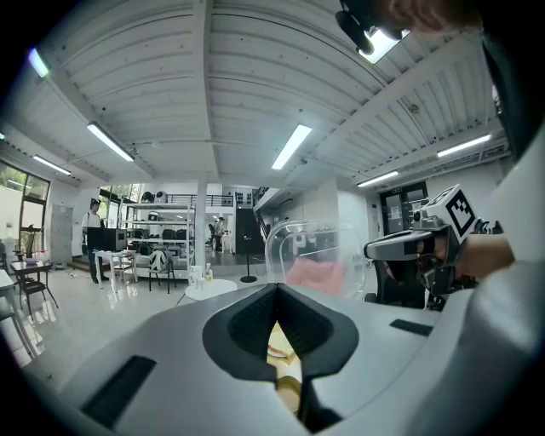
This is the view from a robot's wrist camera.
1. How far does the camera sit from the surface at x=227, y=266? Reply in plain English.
The z-distance from the camera to the surface at x=227, y=266 is 331.7 cm.
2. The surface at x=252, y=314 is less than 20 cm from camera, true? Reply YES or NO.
YES.
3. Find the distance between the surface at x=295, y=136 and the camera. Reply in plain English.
The estimated depth of the surface at x=295, y=136 from the camera is 158.3 cm.
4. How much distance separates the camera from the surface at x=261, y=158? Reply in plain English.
The distance from the camera to the surface at x=261, y=158 is 284.2 cm.
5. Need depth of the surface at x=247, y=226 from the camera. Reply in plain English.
From the viewpoint of this photo, the surface at x=247, y=226 is 592.4 cm away.
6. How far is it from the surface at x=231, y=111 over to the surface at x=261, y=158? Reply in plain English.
distance from the surface at x=231, y=111 to the surface at x=261, y=158 is roughly 140.3 cm
